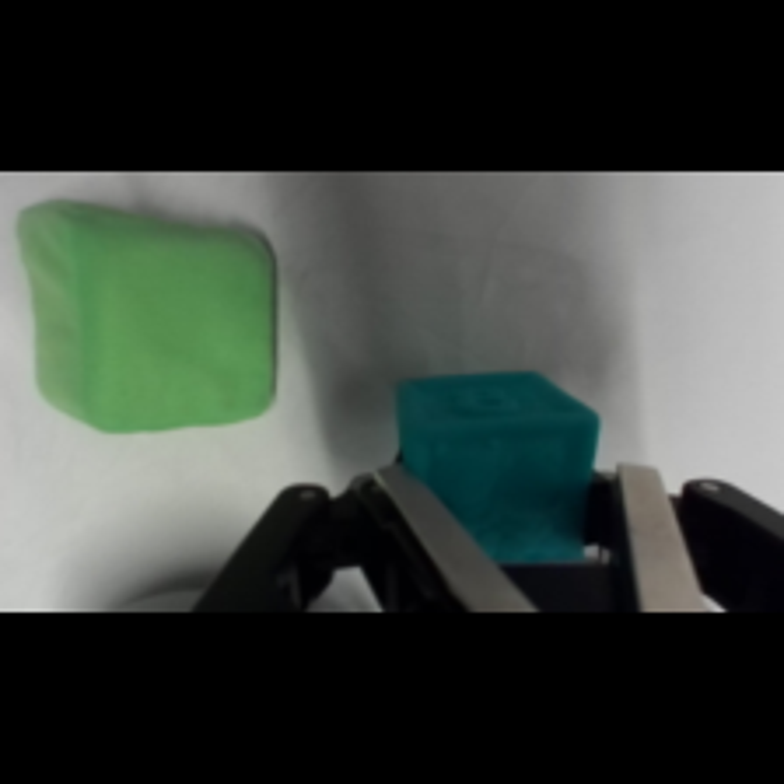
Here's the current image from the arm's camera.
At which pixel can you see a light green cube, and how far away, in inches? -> column 155, row 316, 5.6 in
